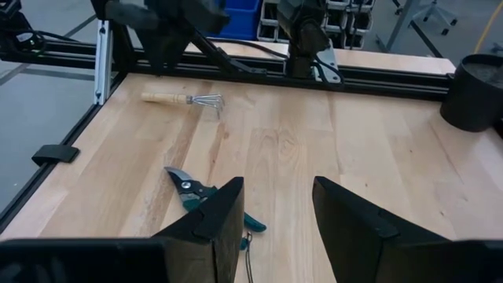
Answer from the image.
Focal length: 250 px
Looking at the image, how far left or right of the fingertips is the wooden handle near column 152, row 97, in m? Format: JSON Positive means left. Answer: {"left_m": 0.199}
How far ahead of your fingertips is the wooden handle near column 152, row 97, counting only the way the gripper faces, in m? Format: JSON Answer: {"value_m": 0.378}
